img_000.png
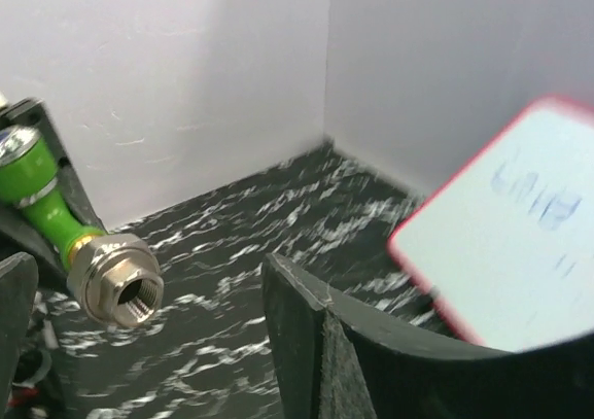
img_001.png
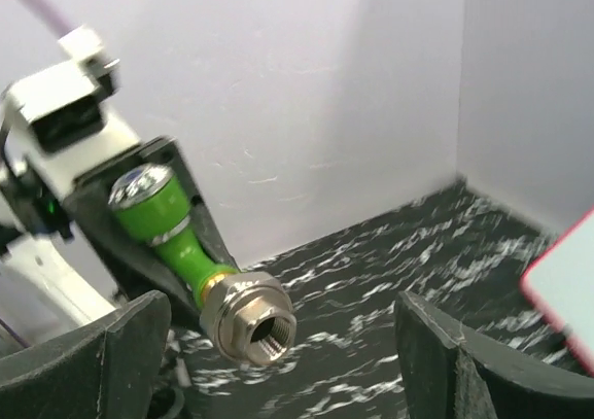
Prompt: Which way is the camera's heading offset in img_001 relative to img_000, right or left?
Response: left

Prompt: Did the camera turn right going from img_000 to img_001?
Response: no

